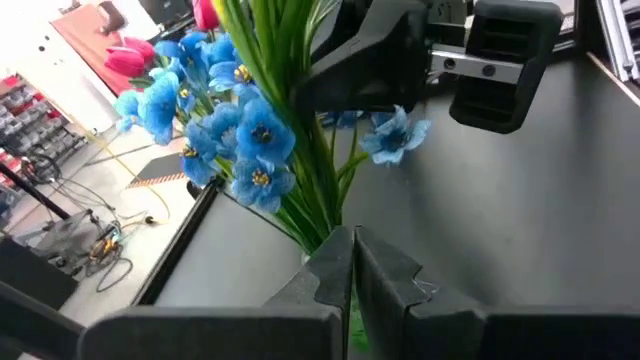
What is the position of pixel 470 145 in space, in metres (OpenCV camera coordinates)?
(0.220, -0.056, 0.482)

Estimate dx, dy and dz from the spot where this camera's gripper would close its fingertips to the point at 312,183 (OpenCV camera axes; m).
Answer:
(-0.016, -0.019, 0.064)

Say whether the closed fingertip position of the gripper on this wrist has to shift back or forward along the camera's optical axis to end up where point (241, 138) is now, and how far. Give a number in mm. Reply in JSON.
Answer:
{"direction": "forward", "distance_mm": 36}

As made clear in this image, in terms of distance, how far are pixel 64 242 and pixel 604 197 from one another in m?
3.51

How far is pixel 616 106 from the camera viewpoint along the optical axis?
0.42 m

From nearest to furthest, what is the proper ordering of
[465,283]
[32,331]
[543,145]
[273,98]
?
[273,98] < [465,283] < [543,145] < [32,331]

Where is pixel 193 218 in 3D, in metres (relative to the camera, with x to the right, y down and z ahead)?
(-0.257, 0.070, 0.642)

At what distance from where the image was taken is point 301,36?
0.14 metres

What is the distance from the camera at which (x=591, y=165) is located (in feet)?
1.23

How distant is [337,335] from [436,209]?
411 millimetres

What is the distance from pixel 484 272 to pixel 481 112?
0.21 meters

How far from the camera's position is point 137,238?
2442 millimetres

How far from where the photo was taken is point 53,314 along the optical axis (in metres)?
1.13

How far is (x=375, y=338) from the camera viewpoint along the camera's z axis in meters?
0.08

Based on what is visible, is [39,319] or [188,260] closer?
[188,260]

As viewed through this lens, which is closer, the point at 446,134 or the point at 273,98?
the point at 273,98

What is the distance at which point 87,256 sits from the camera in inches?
99.45

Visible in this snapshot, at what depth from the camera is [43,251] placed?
2.70 m

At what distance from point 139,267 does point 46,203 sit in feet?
4.85

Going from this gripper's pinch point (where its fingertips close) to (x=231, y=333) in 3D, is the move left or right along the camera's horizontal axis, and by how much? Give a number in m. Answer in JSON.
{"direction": "left", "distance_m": 0.020}

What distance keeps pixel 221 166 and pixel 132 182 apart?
3.67m

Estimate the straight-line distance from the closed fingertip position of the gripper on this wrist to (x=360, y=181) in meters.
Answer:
0.42

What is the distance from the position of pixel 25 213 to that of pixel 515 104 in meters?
4.40

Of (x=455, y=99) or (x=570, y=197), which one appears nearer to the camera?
(x=455, y=99)

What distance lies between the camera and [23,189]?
8.872ft

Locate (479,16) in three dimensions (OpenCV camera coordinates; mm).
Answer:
(77, -82, 158)

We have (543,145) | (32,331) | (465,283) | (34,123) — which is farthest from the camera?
(34,123)
